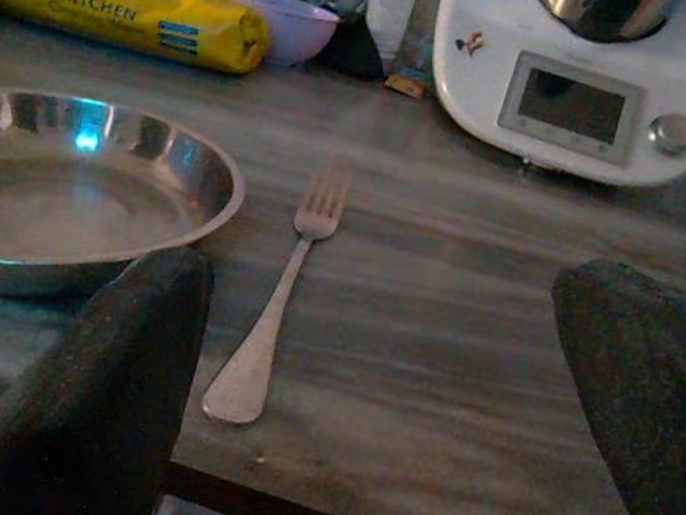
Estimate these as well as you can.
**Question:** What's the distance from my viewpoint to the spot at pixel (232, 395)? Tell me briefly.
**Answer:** That's 17.7 centimeters.

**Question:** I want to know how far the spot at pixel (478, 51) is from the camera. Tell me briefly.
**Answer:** Depth: 50.6 centimeters.

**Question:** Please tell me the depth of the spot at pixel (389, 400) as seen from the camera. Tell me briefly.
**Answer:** Looks like 19.9 centimeters.

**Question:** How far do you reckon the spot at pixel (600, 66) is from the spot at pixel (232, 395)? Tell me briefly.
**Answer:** Approximately 48.9 centimeters.

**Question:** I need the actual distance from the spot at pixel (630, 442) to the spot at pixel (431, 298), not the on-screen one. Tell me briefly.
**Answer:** Close to 18.9 centimeters.

